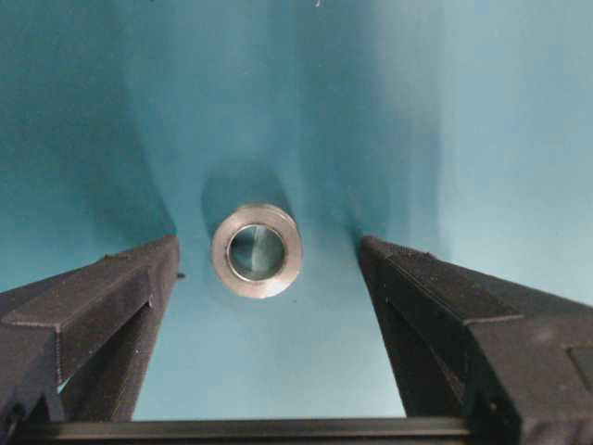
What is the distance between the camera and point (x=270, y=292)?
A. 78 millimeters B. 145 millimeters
B
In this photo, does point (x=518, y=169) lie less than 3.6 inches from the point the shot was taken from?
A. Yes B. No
B
